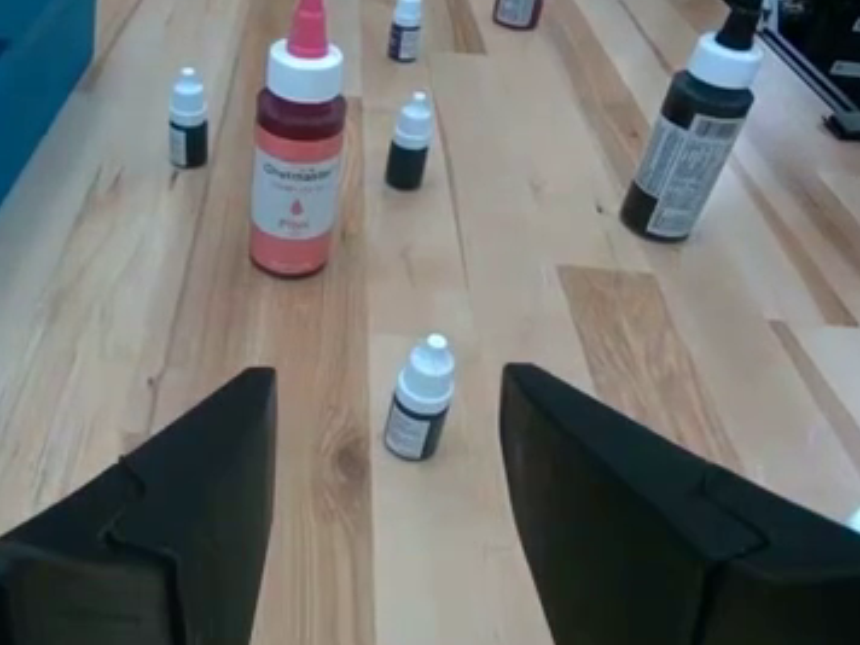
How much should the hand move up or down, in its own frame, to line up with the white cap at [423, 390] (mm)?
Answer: down by 67 millimeters
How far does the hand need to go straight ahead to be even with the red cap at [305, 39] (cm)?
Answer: 19.7 centimeters
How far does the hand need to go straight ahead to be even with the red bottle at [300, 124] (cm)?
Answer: 19.6 centimeters
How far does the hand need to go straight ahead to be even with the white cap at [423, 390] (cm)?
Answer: 12.7 centimeters
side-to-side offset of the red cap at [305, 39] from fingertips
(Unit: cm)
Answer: left by 1.8 centimeters
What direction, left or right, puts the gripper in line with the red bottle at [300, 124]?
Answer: left
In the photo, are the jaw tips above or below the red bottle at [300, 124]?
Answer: below
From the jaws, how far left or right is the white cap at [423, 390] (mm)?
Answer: right by 21 millimeters
